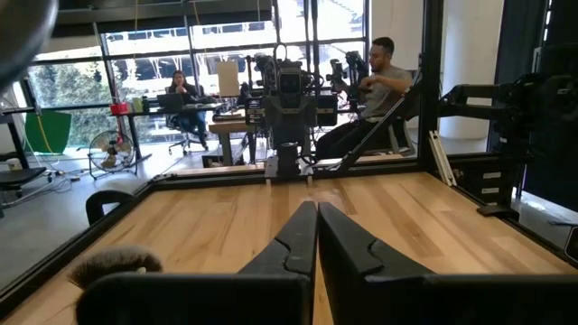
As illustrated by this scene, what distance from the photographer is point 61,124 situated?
3.763 m

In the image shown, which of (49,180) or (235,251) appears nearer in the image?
(235,251)

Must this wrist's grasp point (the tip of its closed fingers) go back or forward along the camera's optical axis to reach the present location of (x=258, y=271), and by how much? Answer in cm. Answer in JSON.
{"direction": "back", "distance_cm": 5.1}

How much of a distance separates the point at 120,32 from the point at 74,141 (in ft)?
5.327

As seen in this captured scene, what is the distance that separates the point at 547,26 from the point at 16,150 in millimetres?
5380

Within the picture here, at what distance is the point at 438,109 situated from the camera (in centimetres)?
72.2

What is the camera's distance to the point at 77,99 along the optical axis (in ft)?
12.952

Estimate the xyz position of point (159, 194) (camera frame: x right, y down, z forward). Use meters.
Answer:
(-0.337, 0.075, 0.747)

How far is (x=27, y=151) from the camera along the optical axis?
374.2cm

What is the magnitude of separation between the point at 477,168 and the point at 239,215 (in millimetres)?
619

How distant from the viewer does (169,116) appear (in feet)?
12.232

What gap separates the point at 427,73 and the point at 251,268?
2.506ft

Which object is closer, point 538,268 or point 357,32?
point 538,268

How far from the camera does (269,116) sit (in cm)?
57.3

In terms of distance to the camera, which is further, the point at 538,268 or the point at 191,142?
the point at 191,142

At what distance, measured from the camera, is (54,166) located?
3807 millimetres

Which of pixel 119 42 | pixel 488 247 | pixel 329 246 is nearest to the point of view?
pixel 329 246

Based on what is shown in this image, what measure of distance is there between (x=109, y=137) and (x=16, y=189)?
109.5 cm

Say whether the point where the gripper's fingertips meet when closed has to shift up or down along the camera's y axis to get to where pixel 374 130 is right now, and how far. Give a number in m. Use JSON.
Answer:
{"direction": "up", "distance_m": 0.107}

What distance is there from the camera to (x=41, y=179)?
365.0cm

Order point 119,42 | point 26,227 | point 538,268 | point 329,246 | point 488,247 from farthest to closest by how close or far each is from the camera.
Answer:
point 119,42, point 26,227, point 488,247, point 538,268, point 329,246

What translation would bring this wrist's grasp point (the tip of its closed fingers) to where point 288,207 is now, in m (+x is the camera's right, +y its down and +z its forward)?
(-0.015, 0.069, 0.507)

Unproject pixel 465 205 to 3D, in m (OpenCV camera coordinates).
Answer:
(0.338, 0.078, 0.562)

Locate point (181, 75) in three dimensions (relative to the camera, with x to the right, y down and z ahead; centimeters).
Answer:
(-138.3, -114.2, 369.8)

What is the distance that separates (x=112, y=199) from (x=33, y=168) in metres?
4.113

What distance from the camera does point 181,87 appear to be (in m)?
3.659

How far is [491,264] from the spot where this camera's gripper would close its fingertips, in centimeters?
39.8
